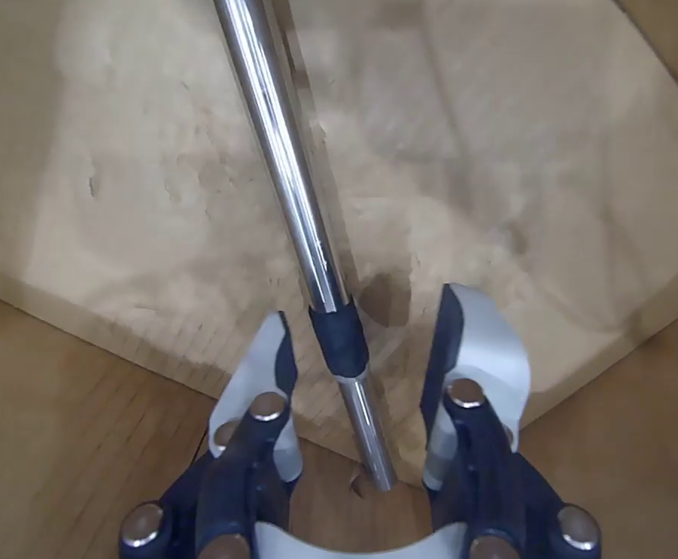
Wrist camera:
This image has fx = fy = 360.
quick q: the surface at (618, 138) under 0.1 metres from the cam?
no
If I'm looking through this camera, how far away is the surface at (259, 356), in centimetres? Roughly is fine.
Approximately 11 centimetres.
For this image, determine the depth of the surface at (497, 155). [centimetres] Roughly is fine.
Roughly 16 centimetres.
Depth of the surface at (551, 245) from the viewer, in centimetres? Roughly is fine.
It's roughly 18 centimetres from the lens.
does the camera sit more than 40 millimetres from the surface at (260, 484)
yes
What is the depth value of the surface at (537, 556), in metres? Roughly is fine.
Maybe 0.07 metres.
